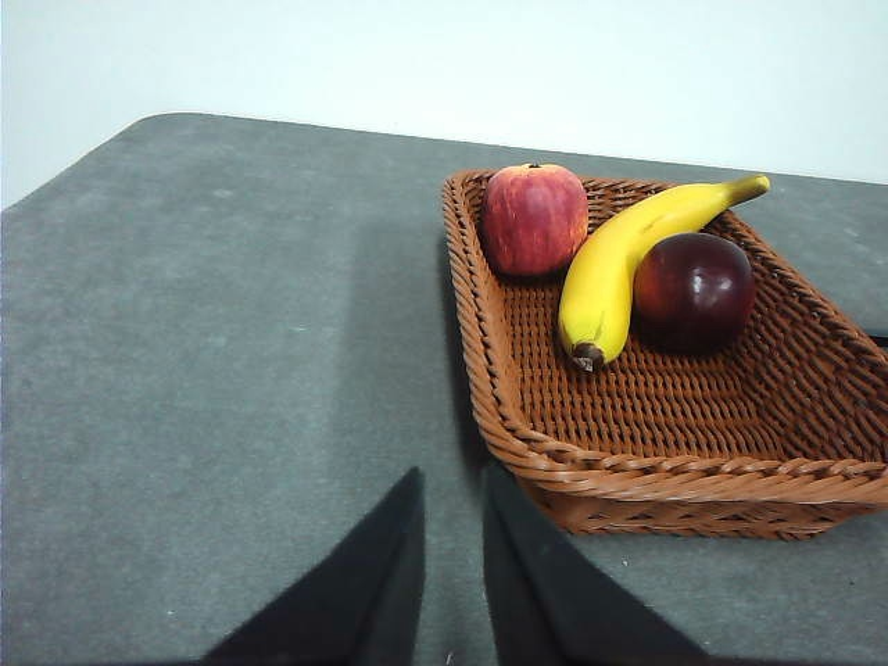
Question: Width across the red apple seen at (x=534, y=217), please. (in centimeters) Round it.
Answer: Approximately 7 cm

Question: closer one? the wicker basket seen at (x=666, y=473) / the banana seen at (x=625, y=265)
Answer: The wicker basket

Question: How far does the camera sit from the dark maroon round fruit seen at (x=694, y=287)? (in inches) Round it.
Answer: Approximately 13 in

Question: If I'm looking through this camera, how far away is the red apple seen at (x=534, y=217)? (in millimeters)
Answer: Approximately 378 mm

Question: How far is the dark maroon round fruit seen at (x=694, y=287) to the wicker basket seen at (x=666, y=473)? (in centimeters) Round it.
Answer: Approximately 15 cm

